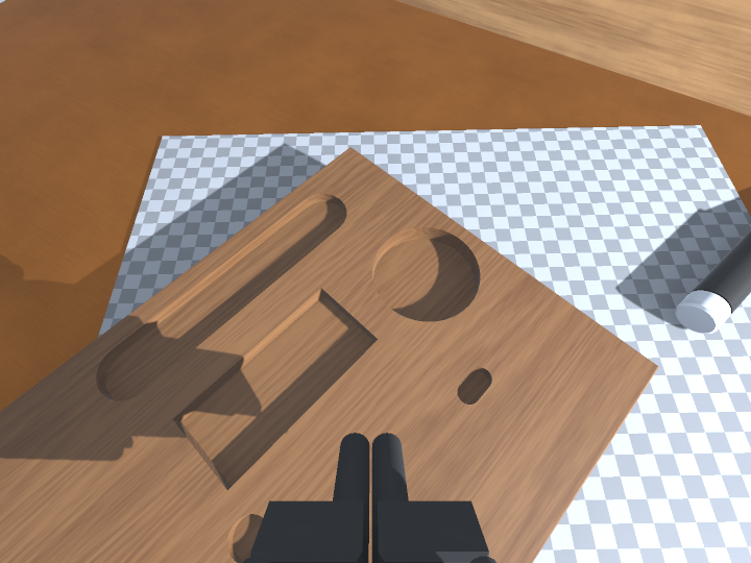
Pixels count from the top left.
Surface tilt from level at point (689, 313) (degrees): 90
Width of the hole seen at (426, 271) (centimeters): 5
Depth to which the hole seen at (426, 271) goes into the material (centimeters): 1
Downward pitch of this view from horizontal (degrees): 63
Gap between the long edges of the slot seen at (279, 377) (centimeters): 3
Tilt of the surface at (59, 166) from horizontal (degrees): 0
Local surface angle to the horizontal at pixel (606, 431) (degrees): 0
